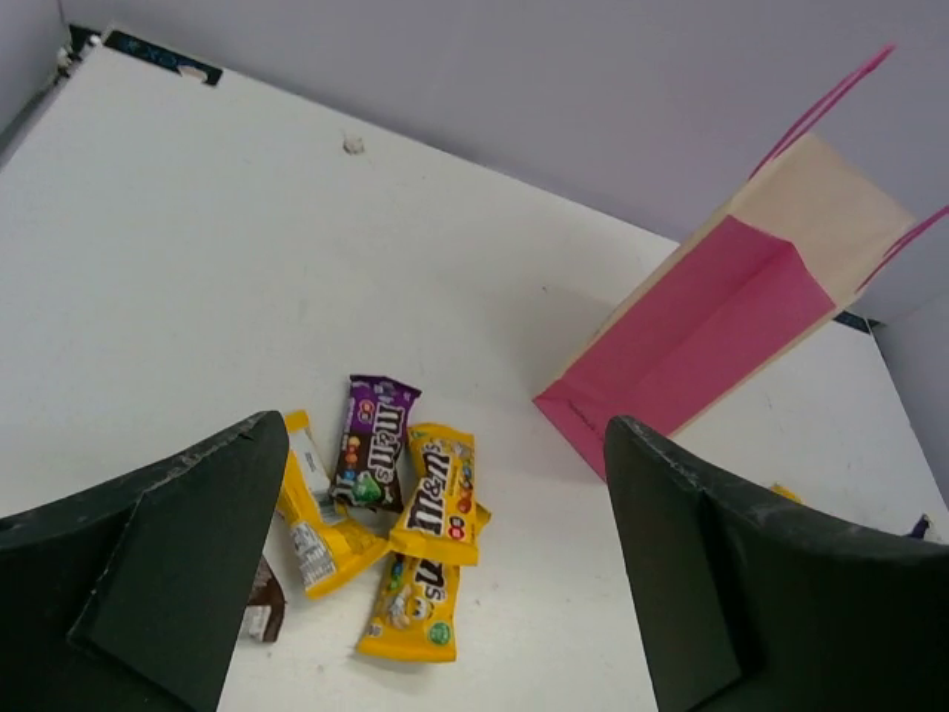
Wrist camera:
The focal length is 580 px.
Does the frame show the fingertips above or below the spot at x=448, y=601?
above
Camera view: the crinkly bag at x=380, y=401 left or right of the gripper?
left
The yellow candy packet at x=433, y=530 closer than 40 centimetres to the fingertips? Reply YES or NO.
YES
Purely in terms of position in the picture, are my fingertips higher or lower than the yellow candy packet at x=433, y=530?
higher
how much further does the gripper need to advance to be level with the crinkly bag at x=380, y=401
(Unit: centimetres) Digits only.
19.7
